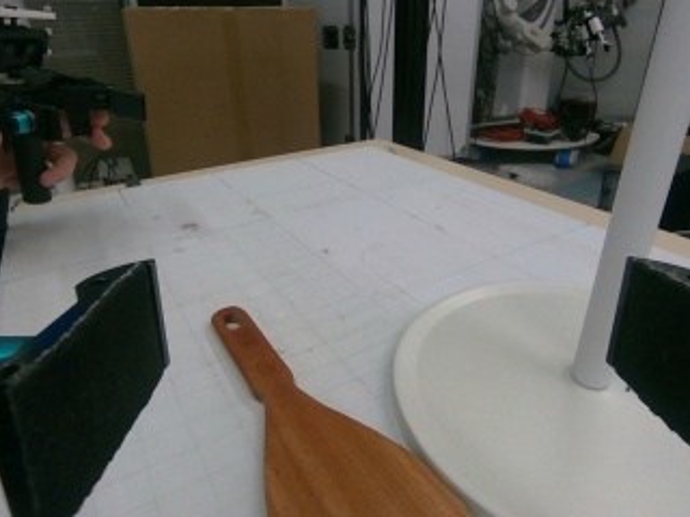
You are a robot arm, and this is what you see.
### Point (503, 145) or point (412, 302), which one's closer?
point (412, 302)

### Given point (522, 91) and point (419, 128), return the one closer to the camera.
point (419, 128)

### How far off is point (102, 95) from point (479, 93)? [m]
3.00

### Range to point (479, 93)? [m]
3.05

